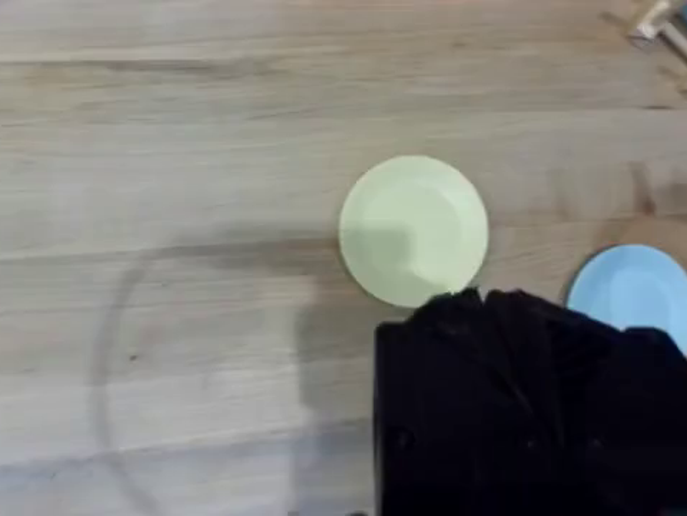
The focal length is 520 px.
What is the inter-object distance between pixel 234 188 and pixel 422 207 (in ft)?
0.47

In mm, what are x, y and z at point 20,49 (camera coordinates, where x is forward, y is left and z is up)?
(378, 227, 147)

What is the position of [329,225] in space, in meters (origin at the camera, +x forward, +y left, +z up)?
(0.394, 0.010, 0.024)

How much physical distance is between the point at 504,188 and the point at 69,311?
334 millimetres

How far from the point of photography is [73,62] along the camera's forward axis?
0.38 m

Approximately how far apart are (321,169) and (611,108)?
246mm

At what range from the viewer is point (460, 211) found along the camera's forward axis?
403 millimetres

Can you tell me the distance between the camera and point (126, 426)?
0.37 meters

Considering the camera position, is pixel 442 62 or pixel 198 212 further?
pixel 442 62

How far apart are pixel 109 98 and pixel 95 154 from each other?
1.64 inches

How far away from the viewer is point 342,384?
1.277 feet

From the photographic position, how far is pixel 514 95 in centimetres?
41.4

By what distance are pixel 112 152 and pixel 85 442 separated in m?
0.20

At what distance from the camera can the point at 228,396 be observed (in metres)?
0.38

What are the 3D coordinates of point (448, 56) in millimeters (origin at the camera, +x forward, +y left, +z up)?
(410, -83, 159)

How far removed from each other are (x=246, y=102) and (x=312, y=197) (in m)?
0.09

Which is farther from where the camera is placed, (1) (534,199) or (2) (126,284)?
(1) (534,199)

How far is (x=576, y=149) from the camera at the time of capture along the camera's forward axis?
0.42 meters

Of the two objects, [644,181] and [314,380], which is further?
[644,181]

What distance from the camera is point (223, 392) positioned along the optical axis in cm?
38.0

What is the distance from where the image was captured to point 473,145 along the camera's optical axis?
1.340 ft
